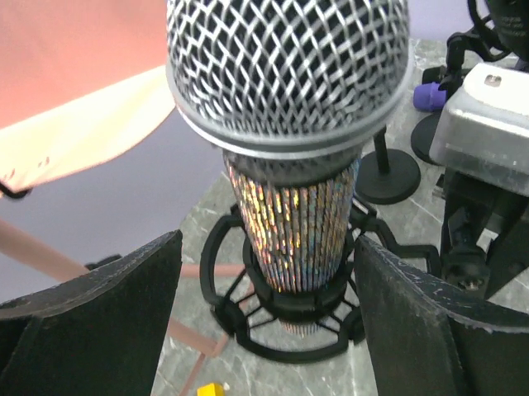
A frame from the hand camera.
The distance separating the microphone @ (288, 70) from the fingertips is 9.1 centimeters.
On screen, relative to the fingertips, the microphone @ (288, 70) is higher.
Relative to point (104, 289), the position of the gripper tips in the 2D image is higher.
